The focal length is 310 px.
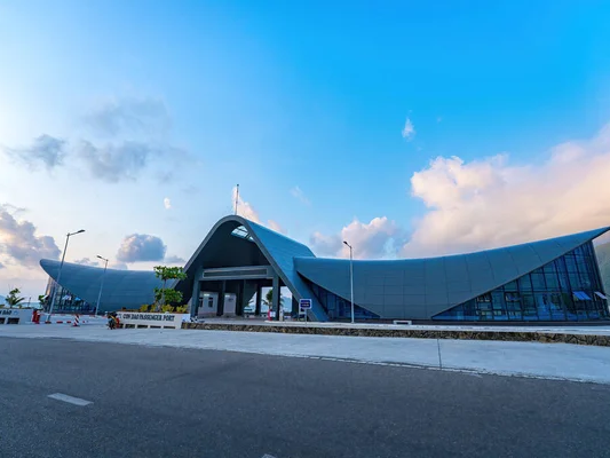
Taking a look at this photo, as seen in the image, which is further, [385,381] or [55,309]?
[55,309]

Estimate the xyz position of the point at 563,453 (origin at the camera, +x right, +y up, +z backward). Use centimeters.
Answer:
(301, -262, -342)

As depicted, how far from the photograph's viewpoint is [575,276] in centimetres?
3512

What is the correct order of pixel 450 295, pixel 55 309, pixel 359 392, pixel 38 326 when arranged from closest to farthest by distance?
pixel 359 392, pixel 38 326, pixel 450 295, pixel 55 309

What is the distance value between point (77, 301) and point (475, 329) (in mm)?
85184

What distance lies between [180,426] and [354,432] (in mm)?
2534

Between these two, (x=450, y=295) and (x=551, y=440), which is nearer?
(x=551, y=440)

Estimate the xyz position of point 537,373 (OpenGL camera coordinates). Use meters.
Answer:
(5.88, -3.68, -7.47)

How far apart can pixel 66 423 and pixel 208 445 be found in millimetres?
2632

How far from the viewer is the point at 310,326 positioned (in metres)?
22.0

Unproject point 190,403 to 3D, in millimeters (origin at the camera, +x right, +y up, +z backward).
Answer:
(-2065, -3191, -5658)

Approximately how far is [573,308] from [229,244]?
154 feet

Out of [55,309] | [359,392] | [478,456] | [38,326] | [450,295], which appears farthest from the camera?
[55,309]

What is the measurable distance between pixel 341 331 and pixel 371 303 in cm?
2335

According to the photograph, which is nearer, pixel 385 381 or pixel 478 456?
pixel 478 456

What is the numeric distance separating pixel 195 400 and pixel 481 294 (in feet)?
131

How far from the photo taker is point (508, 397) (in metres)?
5.58

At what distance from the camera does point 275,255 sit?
44.3 meters

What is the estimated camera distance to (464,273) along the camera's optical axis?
39994 millimetres

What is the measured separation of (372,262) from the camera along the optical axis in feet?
159

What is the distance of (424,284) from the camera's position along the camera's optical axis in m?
41.4

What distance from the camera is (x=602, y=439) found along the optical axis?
376 cm

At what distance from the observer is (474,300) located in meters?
37.9
